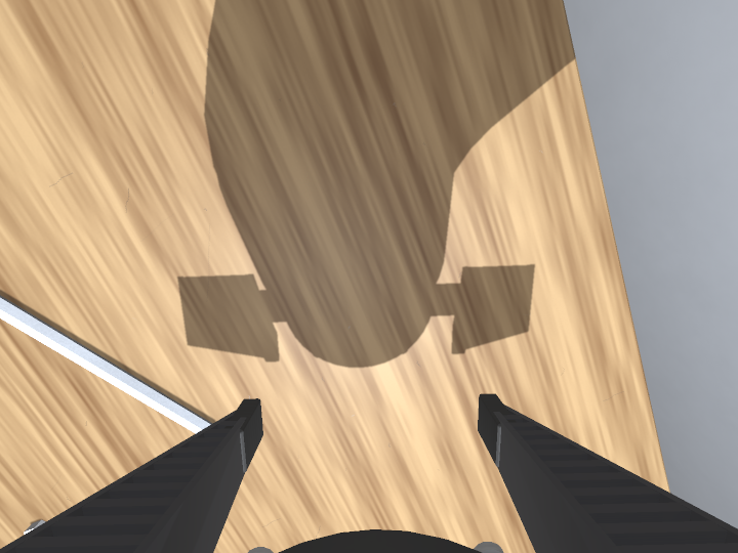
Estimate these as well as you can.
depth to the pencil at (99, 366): 6.0in
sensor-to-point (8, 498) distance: 6.9in
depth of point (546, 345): 6.6in
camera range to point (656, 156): 15.6in
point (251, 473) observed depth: 7.0in
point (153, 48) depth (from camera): 5.1in
